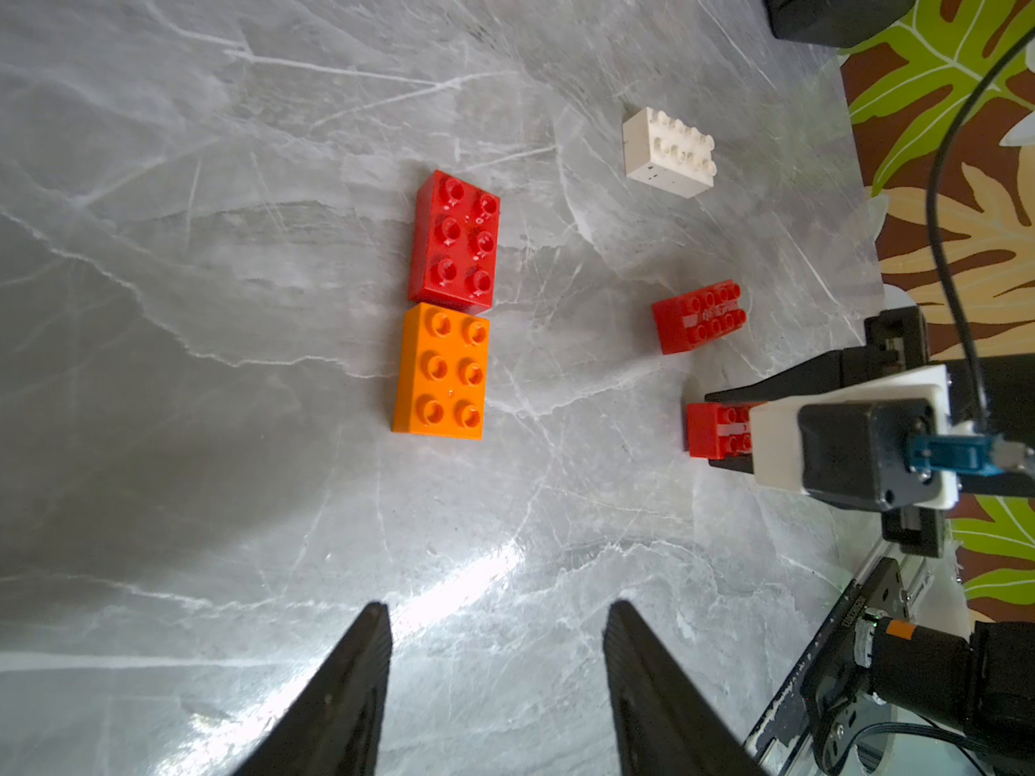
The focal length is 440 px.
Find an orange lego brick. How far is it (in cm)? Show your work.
Position in the image: (441, 394)
Edges: (437, 435), (449, 310)
Apparent size = sqrt((449 - 437)**2 + (435 - 310)**2) = 126 px
Physical size ~ 4.6 cm
Distance from the camera = focal length * physical size / apparent size = 440 * 4.6 / 126 = 16.1 cm
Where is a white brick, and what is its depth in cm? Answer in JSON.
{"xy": [669, 160], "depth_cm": 26.4}
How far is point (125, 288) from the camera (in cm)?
13.6
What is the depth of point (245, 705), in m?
0.145
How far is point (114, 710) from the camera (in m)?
0.128
